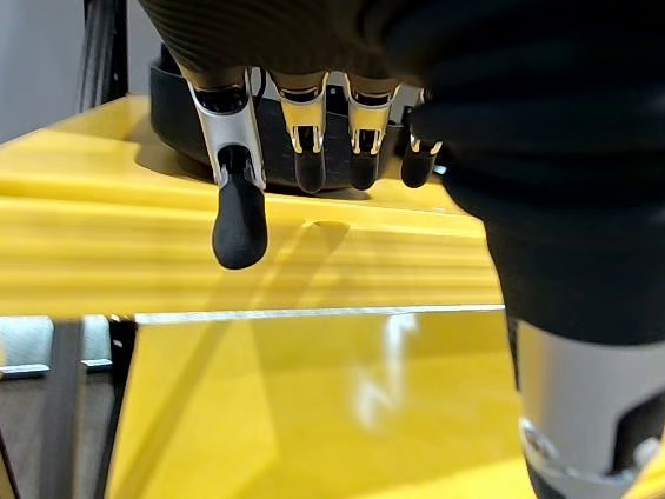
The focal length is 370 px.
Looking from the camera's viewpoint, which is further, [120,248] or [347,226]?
[347,226]

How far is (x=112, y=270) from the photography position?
12.2 centimetres

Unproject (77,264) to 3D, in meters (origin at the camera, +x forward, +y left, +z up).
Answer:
(0.117, 0.081, -0.005)

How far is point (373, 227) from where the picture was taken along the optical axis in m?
0.16

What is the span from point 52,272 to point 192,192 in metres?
0.05

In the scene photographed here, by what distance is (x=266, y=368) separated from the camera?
20.70 inches

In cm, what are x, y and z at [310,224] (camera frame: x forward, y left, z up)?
(14.9, 0.9, 1.0)

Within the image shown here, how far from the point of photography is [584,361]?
5.9cm

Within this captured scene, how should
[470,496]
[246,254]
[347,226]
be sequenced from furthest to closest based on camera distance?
1. [470,496]
2. [347,226]
3. [246,254]

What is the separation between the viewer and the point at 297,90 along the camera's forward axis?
0.13 m

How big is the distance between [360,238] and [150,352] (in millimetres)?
462

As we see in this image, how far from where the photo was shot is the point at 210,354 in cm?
52.7

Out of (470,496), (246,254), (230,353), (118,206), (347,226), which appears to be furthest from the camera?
(230,353)

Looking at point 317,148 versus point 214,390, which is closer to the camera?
point 317,148

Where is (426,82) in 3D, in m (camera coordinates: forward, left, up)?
(0.062, -0.015, 0.027)

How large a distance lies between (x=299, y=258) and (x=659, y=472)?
64.1 cm

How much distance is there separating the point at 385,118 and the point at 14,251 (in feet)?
0.45

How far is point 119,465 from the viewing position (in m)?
0.35

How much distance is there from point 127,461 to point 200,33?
0.42 meters

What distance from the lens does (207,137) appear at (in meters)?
0.11

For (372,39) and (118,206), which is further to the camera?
(118,206)

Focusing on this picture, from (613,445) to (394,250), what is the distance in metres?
0.11

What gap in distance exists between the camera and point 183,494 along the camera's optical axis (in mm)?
345
